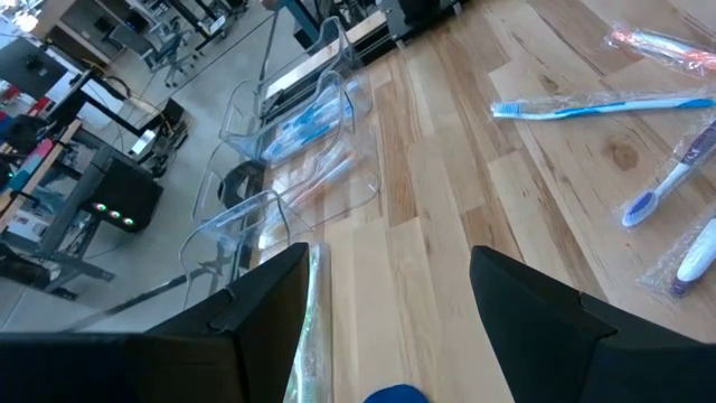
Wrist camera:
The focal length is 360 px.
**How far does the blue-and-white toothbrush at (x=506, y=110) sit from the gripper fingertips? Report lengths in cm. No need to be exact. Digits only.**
37

